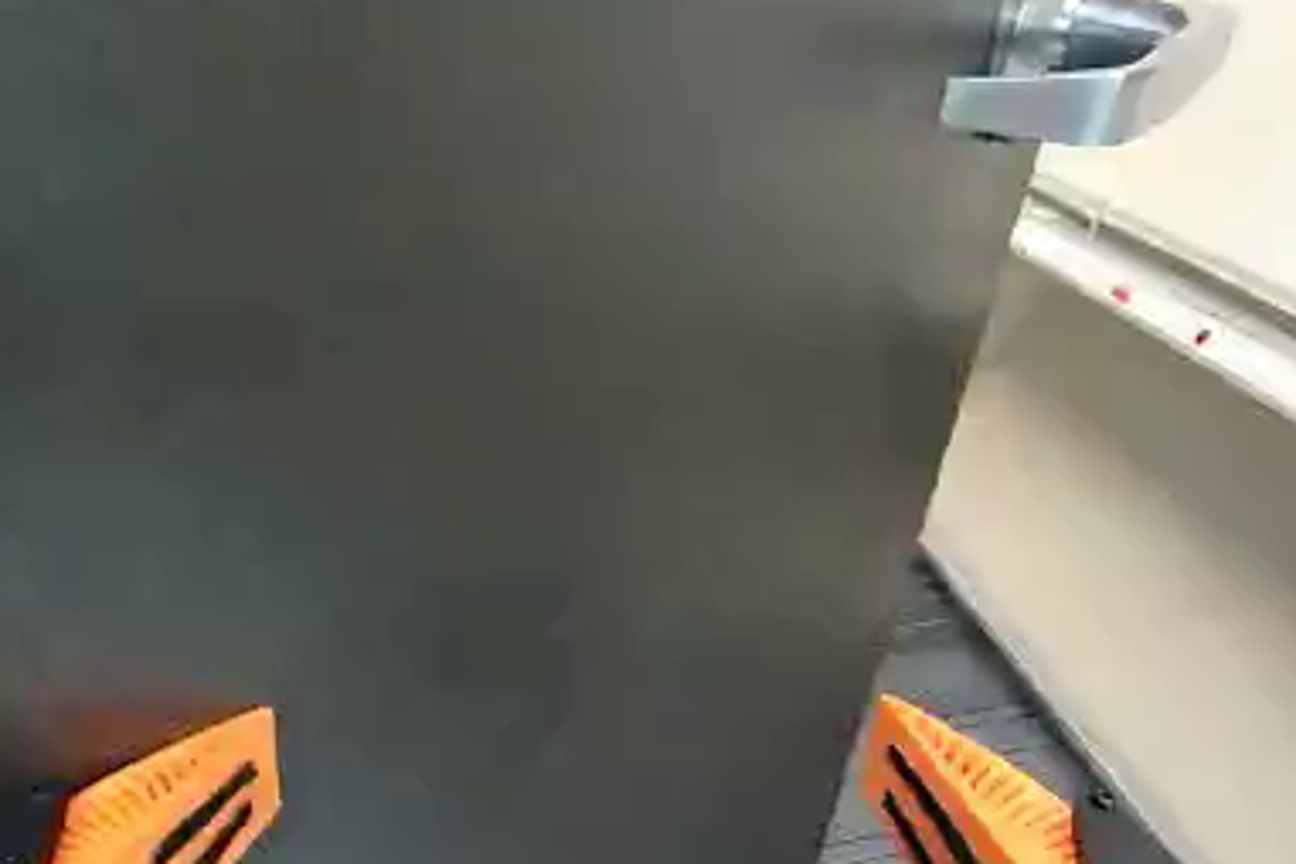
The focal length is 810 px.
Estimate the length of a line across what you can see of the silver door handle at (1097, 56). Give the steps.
True size ≈ 7.5 cm
Edge pixels: (1005, 7), (1185, 103)
Size in pixels = √((1185 − 1005)² + (103 − 7)²) = 204 px
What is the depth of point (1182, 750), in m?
1.040
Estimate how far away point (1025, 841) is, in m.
0.130
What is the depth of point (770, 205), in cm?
24.7
